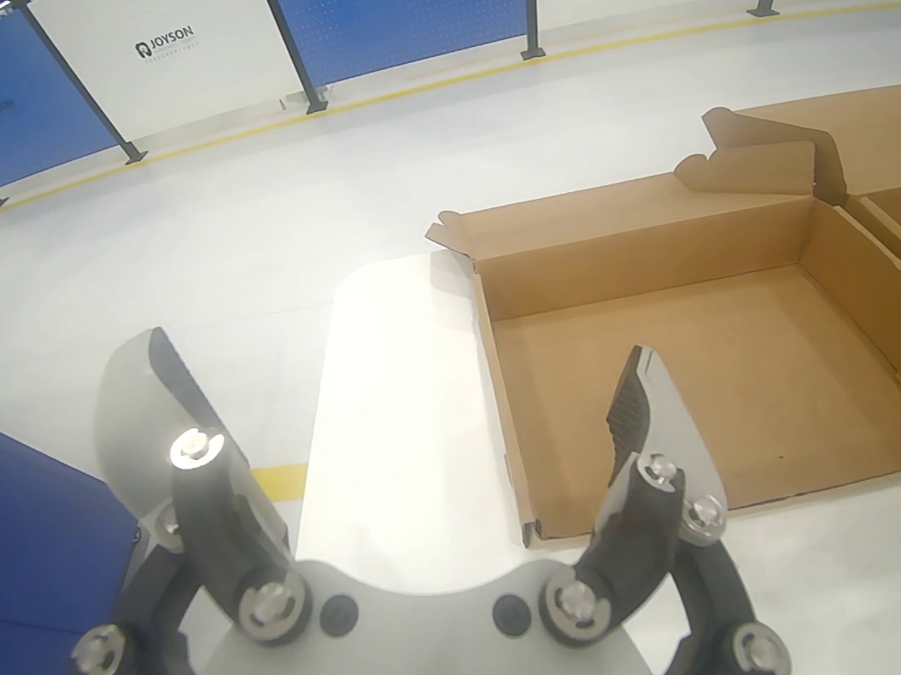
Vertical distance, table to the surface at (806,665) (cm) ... 0.0
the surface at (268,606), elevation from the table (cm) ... 25.0
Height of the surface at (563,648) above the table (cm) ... 24.2
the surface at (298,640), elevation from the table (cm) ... 24.8
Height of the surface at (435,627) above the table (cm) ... 24.6
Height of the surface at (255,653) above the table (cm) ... 24.8
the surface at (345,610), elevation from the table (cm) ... 24.6
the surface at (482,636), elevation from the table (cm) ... 24.5
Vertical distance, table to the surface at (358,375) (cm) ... 0.0
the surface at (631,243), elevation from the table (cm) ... 5.7
